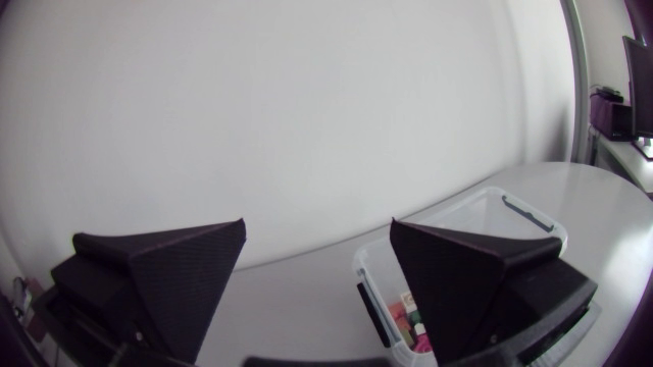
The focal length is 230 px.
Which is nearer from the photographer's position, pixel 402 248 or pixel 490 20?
pixel 402 248

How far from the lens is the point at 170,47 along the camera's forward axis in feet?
1.246

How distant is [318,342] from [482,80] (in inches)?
30.70

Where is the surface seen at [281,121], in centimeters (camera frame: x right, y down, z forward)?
(-7.6, -9.4, 47.9)

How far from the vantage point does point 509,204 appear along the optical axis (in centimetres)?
28.4

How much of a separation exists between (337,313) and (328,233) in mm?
233

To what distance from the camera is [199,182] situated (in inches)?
19.19

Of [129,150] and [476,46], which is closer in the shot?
[129,150]

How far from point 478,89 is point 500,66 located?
6.17 inches

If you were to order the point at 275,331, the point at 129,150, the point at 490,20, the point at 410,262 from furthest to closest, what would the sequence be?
1. the point at 490,20
2. the point at 129,150
3. the point at 275,331
4. the point at 410,262

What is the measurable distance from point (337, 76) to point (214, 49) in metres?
0.269

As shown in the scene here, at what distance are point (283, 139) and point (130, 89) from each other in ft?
1.299

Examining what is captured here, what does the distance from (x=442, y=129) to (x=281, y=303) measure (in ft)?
1.923

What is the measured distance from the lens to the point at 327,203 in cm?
56.0

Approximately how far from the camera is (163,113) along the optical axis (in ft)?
1.390

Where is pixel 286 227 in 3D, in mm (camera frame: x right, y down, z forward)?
(-77, 154, 561)

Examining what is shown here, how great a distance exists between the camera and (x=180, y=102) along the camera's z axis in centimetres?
42.4

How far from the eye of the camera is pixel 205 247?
0.068 metres

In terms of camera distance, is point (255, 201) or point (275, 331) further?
point (255, 201)

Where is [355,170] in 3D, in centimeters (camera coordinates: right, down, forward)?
(9.2, 1.1, 54.5)

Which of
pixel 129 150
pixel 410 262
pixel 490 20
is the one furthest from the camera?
pixel 490 20

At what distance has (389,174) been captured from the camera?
565 millimetres

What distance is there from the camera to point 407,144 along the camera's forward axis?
1.797 ft
